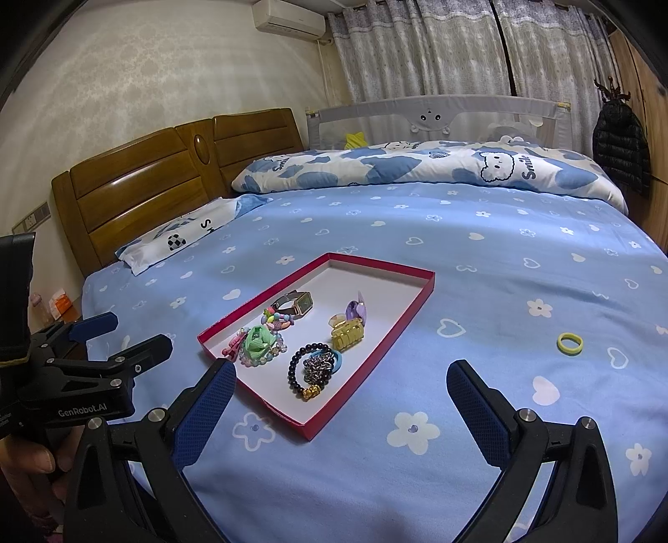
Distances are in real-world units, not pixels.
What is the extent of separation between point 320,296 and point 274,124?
168.8cm

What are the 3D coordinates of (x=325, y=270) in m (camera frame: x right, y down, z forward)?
(-0.026, -0.029, 0.478)

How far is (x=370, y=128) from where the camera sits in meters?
1.53

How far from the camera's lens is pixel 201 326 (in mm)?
381

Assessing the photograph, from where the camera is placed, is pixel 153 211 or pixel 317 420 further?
pixel 153 211

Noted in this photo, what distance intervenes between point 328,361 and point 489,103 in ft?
5.39

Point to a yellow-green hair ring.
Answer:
[569, 343]

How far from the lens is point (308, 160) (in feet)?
4.11

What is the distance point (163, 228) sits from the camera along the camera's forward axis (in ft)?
3.19

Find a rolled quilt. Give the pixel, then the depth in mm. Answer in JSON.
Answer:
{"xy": [417, 167], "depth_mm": 948}

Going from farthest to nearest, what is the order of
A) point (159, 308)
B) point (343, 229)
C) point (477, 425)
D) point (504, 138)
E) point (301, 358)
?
1. point (504, 138)
2. point (343, 229)
3. point (159, 308)
4. point (301, 358)
5. point (477, 425)

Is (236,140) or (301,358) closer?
(301,358)

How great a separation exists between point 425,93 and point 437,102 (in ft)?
2.23

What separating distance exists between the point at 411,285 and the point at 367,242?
195 millimetres

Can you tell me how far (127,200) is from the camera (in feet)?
2.86

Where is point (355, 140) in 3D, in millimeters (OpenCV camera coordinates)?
(114, -1029, 1622)

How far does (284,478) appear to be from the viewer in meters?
0.17

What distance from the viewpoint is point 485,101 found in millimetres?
1038

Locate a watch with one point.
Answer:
[294,302]

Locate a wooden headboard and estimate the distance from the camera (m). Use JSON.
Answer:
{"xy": [137, 196], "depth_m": 0.910}

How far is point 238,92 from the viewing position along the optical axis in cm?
128.0

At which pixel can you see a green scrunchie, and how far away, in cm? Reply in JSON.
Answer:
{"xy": [258, 340], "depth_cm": 31.3}
